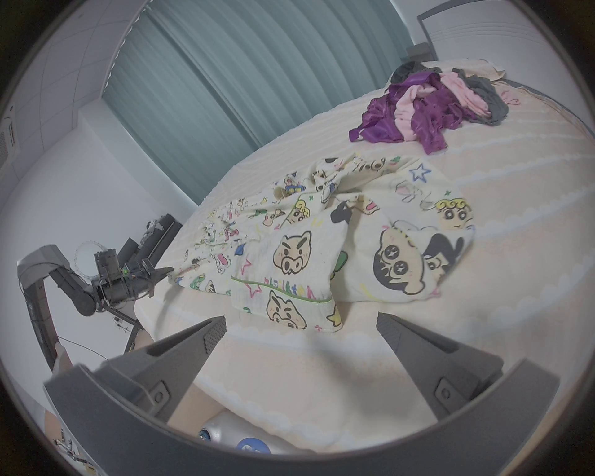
In this image, the depth of the surface at 332,110 is roughly 0.838 meters.
As the crow flies, the surface at 429,322 to the surface at 287,133 is 1.286 meters.
Relative to the camera, the surface at 177,178 sits at a depth of 1.986 meters.
Depth comparison of the surface at 429,322 and the surface at 287,133: the farther is the surface at 287,133.
Along the camera's viewing axis, the surface at 300,219 is 0.238 meters out.
